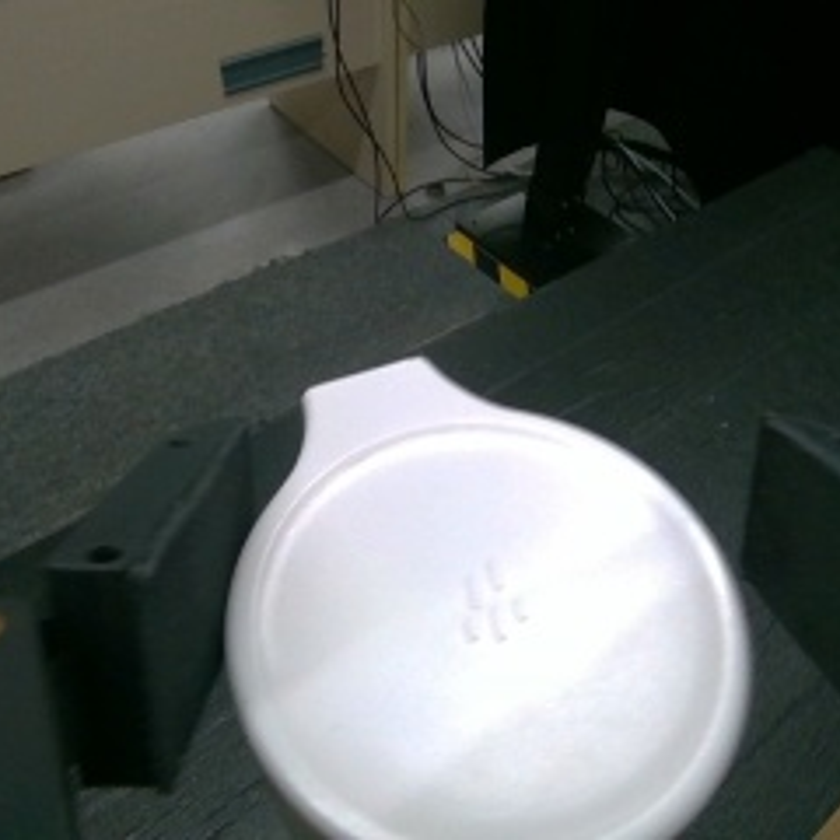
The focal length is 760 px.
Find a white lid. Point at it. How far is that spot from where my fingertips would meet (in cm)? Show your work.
Where the fingertips would meet: pixel (485, 471), depth: about 11.4 cm
White lid: pixel (488, 649), depth: about 7.8 cm
Forward = object depth - fingertip depth = 7.8 - 11.4 = -3.6 cm
Right of the fingertips: about -0.3 cm
Down from the fingertips: about 1.6 cm
Distance = sqrt(forward^2 + right^2 + down^2) = sqrt((-3.6)^2 + (-0.3)^2 + 1.6^2) = 4.0 cm
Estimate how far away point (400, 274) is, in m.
1.79
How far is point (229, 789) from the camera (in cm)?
21.9
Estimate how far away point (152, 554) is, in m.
0.07
